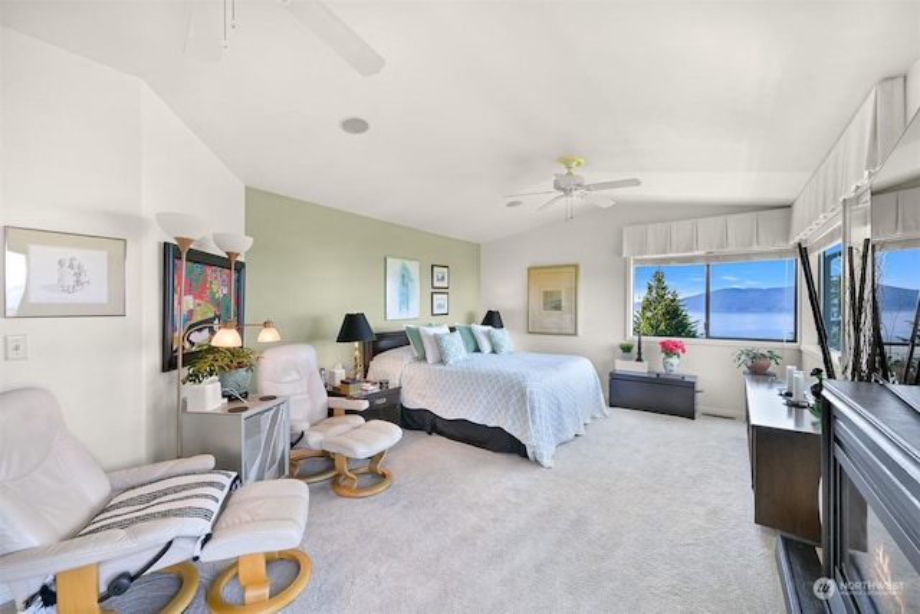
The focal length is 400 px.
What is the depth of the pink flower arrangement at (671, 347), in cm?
487.7
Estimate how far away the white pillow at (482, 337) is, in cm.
498.0
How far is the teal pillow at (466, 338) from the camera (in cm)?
507.0
